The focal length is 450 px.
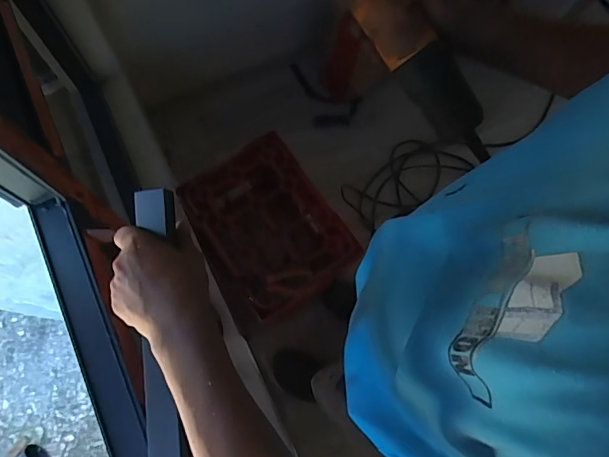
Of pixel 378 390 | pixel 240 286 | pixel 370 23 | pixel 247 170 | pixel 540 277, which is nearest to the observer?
pixel 540 277

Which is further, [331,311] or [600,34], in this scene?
[331,311]

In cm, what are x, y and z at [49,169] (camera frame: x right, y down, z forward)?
(-27.5, -6.4, 47.0)

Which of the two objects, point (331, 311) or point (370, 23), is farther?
point (331, 311)

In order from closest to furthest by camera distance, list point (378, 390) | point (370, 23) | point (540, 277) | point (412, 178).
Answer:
1. point (540, 277)
2. point (378, 390)
3. point (370, 23)
4. point (412, 178)

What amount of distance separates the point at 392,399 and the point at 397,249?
0.456 feet

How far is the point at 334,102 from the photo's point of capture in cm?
161.7

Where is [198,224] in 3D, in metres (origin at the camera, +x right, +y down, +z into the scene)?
(-0.261, -0.010, 1.094)

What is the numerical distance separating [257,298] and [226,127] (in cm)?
74.2

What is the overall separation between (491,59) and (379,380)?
0.357 metres

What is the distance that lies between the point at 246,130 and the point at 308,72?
0.293 meters

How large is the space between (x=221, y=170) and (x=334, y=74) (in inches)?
24.30

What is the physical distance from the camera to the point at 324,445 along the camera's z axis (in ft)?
4.356

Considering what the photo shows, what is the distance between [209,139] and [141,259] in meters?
1.213

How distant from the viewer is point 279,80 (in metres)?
1.592

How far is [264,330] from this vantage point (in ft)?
4.599

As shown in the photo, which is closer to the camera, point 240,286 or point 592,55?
point 592,55

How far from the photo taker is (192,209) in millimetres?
1106

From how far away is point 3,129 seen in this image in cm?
40.0

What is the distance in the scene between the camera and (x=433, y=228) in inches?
14.46

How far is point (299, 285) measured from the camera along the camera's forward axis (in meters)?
1.070

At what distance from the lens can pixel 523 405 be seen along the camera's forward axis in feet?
0.636

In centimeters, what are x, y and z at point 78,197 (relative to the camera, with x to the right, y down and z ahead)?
(-27.9, -3.8, 54.1)
